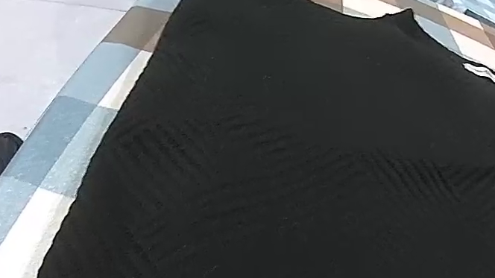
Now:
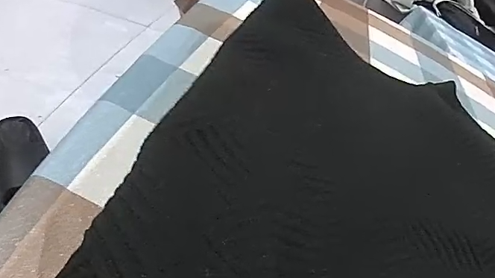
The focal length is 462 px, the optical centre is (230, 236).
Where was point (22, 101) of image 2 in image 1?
[7, 115]
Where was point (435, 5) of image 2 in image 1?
out of view
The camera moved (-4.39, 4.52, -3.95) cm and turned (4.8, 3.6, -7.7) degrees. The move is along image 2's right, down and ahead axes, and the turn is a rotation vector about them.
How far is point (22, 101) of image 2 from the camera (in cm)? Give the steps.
In image 1: (7, 115)
Lens distortion: too large to triangulate
Estimated depth ≈ 95.5 cm
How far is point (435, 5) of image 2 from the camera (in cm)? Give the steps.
In image 1: out of view, so can't triangulate
Estimated depth ≈ 142.9 cm
